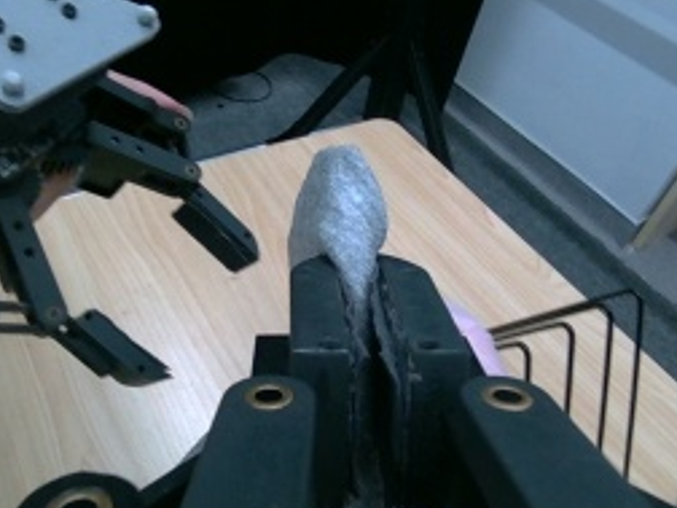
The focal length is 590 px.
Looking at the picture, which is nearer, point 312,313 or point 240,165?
point 312,313

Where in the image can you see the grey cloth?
[339, 219]

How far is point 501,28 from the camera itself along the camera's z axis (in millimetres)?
1679

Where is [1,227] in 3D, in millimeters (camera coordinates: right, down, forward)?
(-118, -9, 198)

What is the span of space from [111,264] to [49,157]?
327 millimetres

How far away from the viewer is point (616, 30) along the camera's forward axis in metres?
1.409

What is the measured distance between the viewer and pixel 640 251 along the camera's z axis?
1558mm

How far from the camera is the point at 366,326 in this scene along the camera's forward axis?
0.097 m

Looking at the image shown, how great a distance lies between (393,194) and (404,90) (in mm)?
1126

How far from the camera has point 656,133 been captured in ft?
4.622

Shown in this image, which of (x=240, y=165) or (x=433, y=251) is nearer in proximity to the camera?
(x=433, y=251)

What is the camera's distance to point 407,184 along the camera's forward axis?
0.665 metres

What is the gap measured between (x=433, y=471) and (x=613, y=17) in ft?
5.168

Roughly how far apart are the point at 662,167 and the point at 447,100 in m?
0.708

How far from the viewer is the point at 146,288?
1.675 ft

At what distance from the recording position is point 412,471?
3.03 inches

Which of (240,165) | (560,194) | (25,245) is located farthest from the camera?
(560,194)

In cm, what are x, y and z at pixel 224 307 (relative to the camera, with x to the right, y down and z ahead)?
(-10.1, 4.7, 50.9)
